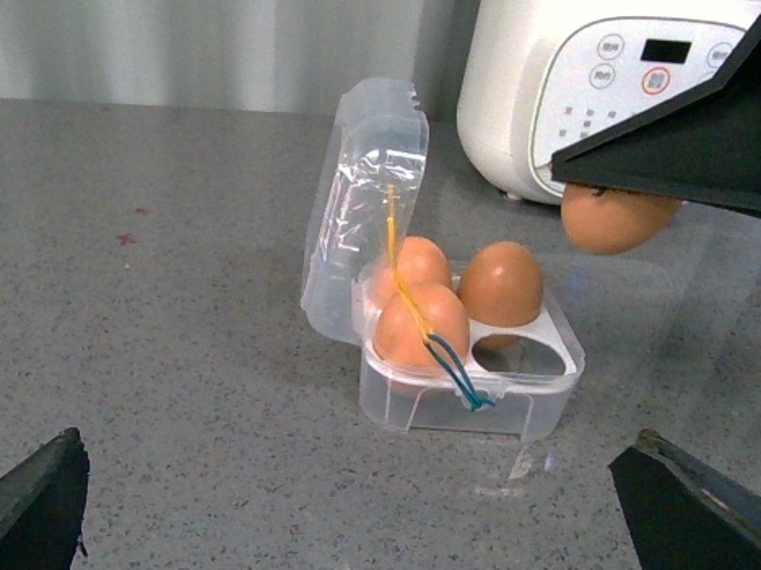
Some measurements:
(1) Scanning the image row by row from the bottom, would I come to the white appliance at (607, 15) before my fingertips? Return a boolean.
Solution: False.
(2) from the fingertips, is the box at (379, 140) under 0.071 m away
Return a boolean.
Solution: False
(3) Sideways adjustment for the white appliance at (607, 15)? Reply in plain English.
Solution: Estimate: 0.200 m to the right.
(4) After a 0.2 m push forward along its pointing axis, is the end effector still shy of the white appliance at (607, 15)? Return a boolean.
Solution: True
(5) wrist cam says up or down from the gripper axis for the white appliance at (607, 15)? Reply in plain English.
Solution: Up, as the camera sees it.
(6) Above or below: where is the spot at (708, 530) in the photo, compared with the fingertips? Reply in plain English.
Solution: In the photo, the spot at (708, 530) is below the fingertips.
